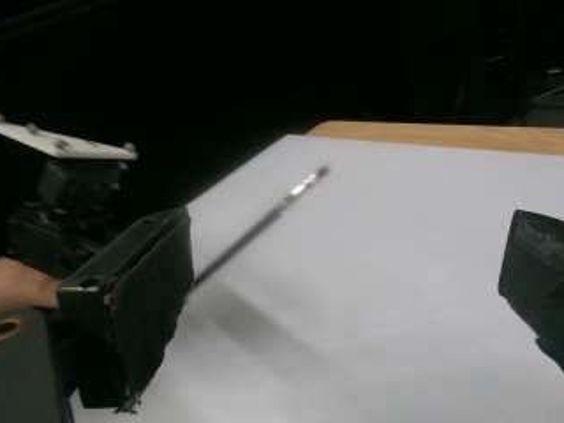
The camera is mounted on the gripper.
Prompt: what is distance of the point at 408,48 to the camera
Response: 144.4cm

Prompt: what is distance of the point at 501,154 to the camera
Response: 41.7cm

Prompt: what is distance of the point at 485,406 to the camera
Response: 21.8cm

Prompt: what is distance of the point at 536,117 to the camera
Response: 160.2cm

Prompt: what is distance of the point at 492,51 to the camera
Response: 152.7cm

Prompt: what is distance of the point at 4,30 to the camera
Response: 91.2cm

